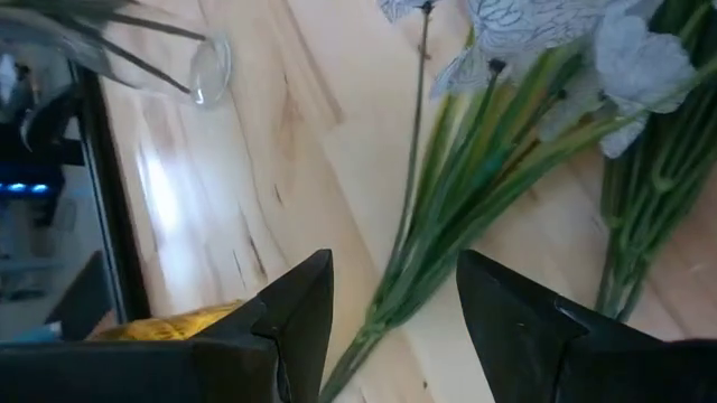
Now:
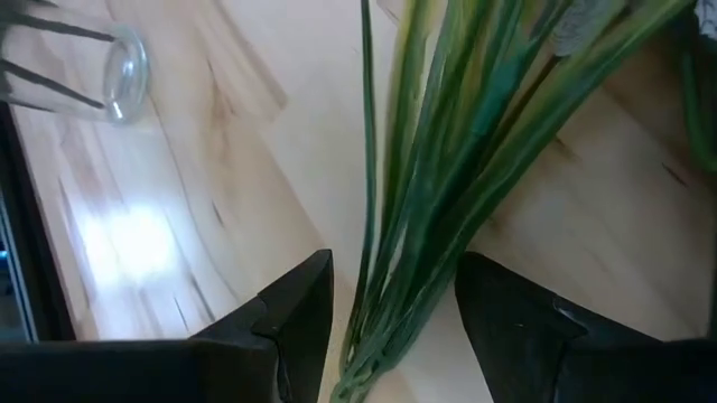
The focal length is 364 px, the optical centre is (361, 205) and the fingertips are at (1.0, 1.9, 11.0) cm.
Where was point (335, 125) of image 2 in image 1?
[379, 145]
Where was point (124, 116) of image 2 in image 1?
[206, 103]
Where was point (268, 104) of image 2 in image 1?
[328, 118]
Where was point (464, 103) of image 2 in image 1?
[471, 163]
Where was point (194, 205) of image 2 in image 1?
[258, 182]
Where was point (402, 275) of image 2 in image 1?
[414, 260]
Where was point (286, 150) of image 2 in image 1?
[338, 155]
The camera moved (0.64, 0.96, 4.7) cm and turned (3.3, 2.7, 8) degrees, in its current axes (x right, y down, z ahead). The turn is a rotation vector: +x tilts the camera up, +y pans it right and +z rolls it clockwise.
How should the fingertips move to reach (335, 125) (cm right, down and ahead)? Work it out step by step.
Same point in image 1: (379, 145)
Lens distortion: small
With the camera's turn undone = (379, 145) rotated by (-3.3, -2.7, -8) degrees = (355, 166)
Parallax in y = 166 - 125 = 41 px
Pixels from centre = 166 - 205 = -39 px
Depth = (focal length * move down - pixels from centre * move ahead) / parallax = (364 * 0.96 - (-39) * 4.7) / 41 = (349.44 - (-183.3)) / 41 = 532.74 / 41 = 13.0 cm
Right of the camera = (x - centre x) * depth / focal length = (335 - 361) * 13.0 / 364 = -0.9 cm
Down from the camera = (y - centre y) * depth / focal length = (125 - 205) * 13.0 / 364 = -2.9 cm
From the fingertips = (right, down, depth) - fingertips = (-0.9, -2.9, 13.0) - (1.0, 1.9, 11.0) = (-1.9, -4.8, 2.0) cm
Between the fingers? no
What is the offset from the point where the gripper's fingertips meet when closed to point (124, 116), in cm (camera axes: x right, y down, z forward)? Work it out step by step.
Same point in image 1: (206, 103)
Lens distortion: small
With the camera's turn undone = (206, 103) rotated by (-3.3, -2.7, -8) degrees = (176, 147)
Parallax in x = 176 - 124 = 52 px
Pixels from centre = 176 - 361 = -185 px
Depth = (focal length * move right - pixels from centre * move ahead) / parallax = (364 * 0.64 - (-185) * 4.7) / 52 = (232.96 - (-869.5)) / 52 = 1102.46 / 52 = 21.2 cm
Right of the camera: about -14.0 cm
Down from the camera: about -5.2 cm
From the fingertips = (right, down, depth) - fingertips = (-14.0, -5.2, 21.2) - (1.0, 1.9, 11.0) = (-15.0, -7.1, 10.2) cm
Between the fingers? no
